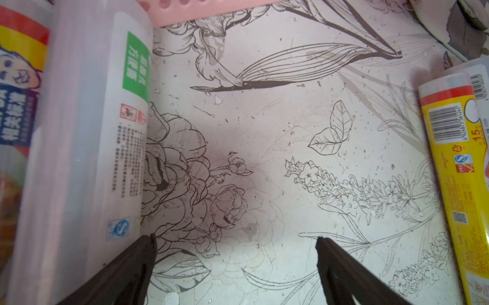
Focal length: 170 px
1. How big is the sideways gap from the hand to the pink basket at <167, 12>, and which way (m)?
left by 0.053 m
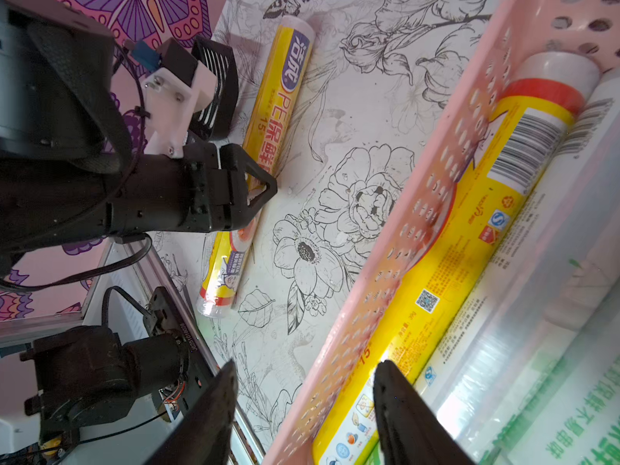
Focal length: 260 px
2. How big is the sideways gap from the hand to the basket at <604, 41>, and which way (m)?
right by 0.144 m
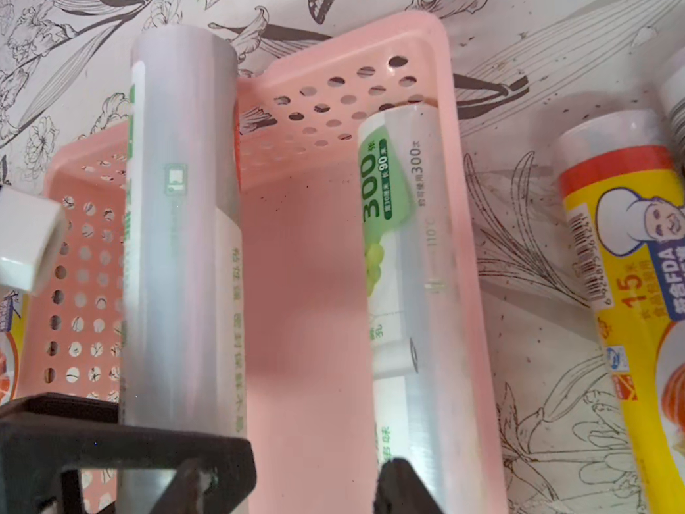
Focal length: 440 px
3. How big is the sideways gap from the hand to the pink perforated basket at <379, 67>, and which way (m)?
right by 0.038 m
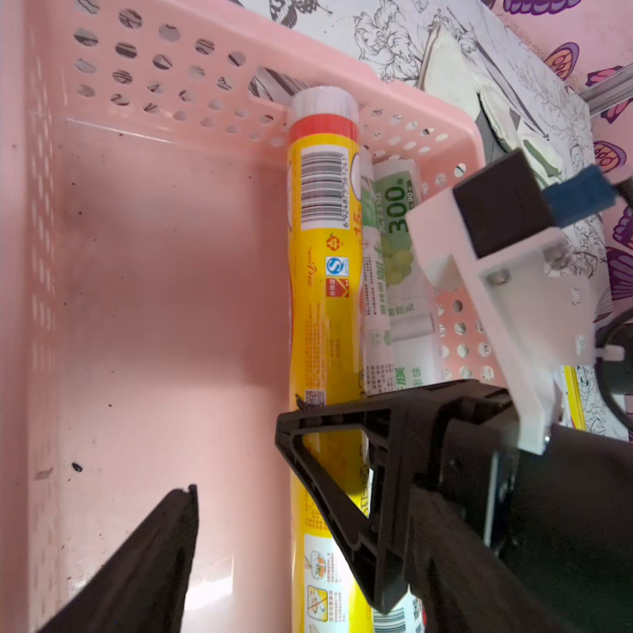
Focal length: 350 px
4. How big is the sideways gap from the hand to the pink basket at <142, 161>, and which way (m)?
left by 0.093 m
